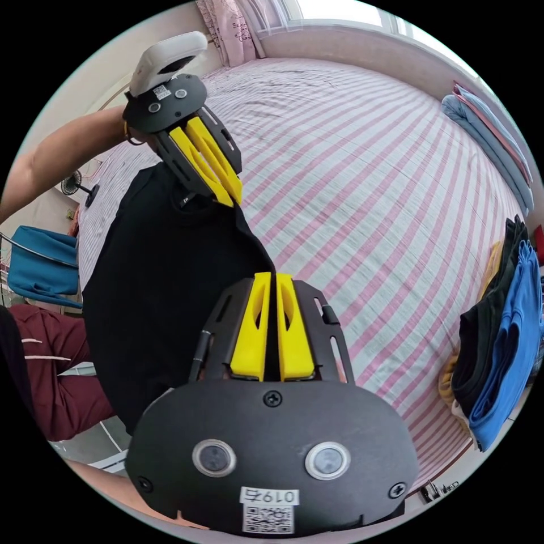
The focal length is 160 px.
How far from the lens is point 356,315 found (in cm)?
21.0

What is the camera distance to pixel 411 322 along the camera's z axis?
185 mm

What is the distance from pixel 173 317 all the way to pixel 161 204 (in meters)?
0.30

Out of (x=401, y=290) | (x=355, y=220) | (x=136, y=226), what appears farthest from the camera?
(x=136, y=226)

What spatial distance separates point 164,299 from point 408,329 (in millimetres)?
451

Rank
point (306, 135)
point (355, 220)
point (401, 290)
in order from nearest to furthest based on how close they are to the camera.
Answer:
point (401, 290) → point (355, 220) → point (306, 135)

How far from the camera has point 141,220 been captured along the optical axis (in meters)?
0.36

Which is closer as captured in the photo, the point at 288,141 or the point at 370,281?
the point at 370,281

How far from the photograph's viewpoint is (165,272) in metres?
0.29

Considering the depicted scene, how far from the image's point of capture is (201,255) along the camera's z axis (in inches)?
10.86

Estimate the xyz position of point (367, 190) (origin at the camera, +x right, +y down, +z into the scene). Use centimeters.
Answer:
(16.9, -15.5, 23.4)

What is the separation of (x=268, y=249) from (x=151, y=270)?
0.933ft

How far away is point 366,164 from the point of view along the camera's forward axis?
0.793 ft

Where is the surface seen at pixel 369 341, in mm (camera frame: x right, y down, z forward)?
(141, 97, 198)

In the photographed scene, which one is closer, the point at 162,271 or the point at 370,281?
the point at 370,281

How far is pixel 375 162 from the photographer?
0.24 m

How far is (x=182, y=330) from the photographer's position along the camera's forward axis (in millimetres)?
262

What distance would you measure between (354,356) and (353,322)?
5.2 centimetres

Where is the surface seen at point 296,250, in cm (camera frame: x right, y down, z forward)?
(3.4, -4.1, 24.8)

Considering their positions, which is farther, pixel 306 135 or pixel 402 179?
pixel 306 135

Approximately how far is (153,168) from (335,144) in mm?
592

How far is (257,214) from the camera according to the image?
27.4cm

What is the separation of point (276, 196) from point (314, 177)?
8.3 cm
